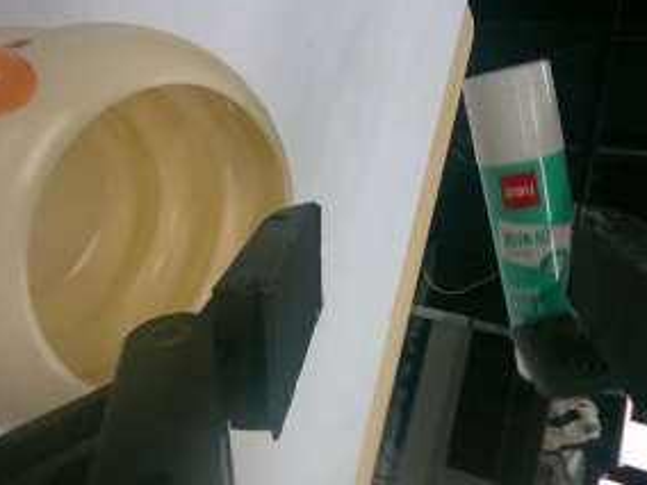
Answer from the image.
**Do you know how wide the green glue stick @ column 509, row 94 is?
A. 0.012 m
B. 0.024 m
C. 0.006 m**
B. 0.024 m

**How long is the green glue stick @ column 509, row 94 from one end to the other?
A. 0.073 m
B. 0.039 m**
A. 0.073 m

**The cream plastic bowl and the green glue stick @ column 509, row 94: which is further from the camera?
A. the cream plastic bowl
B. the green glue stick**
A. the cream plastic bowl

